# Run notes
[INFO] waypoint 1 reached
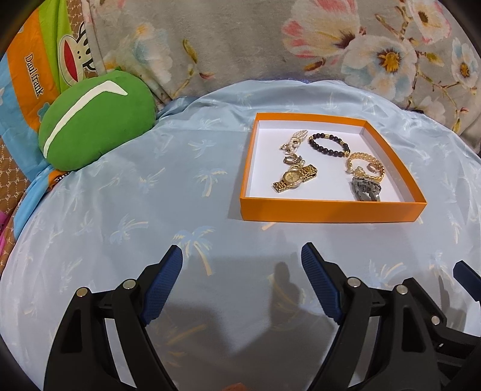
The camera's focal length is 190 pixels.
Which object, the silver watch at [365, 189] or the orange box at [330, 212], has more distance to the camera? The silver watch.
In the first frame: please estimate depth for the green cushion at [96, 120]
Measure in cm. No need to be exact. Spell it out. Thirty-one centimetres.
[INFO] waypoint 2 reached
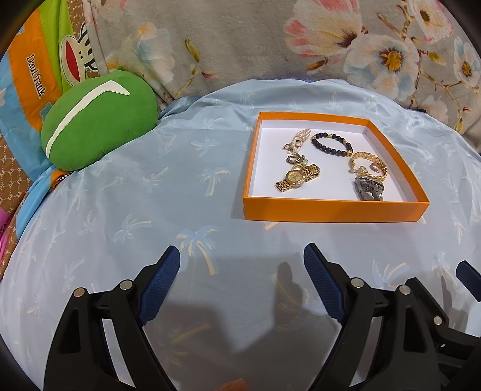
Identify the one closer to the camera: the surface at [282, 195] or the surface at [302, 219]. The surface at [302, 219].
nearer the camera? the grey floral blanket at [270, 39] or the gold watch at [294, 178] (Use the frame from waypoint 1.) The gold watch.
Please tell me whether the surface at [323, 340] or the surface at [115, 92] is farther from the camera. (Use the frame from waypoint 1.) The surface at [115, 92].
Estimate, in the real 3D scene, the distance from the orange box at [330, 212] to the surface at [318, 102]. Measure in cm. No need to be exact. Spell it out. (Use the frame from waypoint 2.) Twenty-seven centimetres.
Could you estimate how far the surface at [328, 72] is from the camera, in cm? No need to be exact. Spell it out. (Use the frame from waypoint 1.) Thirty-two centimetres.
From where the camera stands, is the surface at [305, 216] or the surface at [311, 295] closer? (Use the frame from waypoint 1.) The surface at [311, 295].
